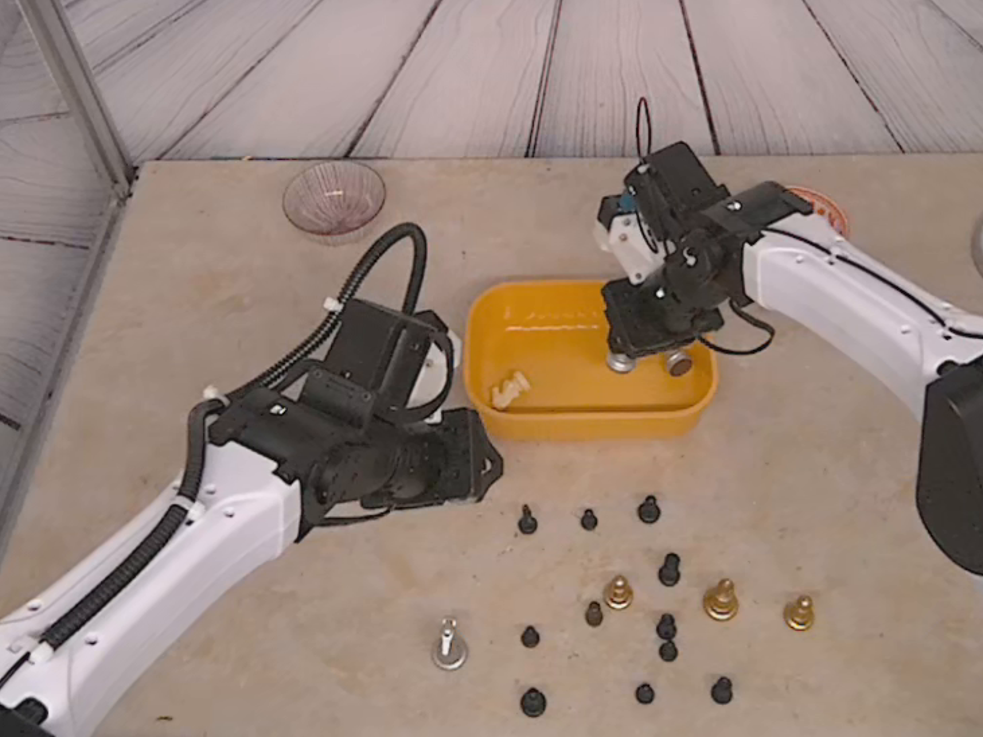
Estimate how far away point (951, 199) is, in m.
1.208
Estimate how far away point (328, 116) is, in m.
1.229
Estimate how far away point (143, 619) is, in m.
0.476
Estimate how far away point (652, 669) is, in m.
0.856
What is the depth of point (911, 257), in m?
1.138
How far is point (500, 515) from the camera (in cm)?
94.2
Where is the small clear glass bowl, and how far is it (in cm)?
(332, 201), 118.3 cm
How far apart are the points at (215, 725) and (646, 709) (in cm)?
35.1
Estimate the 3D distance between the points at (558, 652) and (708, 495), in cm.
20.3
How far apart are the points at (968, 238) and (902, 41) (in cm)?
23.8
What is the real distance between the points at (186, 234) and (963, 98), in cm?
93.1
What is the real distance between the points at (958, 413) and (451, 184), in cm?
77.7
